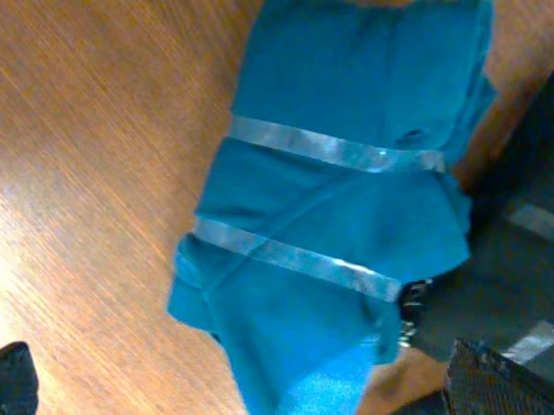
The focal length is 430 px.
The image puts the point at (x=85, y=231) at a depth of 26.6 centimeters.
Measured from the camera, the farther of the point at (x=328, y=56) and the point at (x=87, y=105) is the point at (x=87, y=105).
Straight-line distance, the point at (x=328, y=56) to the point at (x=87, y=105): 15.5 centimeters.
